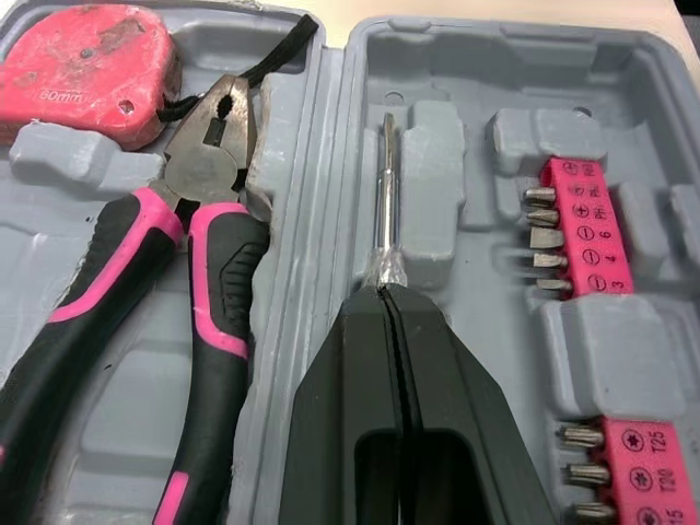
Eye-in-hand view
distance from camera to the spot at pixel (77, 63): 15 cm.
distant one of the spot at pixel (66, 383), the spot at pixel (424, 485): The spot at pixel (66, 383).
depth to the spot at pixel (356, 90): 15 cm.
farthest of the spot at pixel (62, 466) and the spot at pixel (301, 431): The spot at pixel (62, 466).
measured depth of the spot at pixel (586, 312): 11 cm.
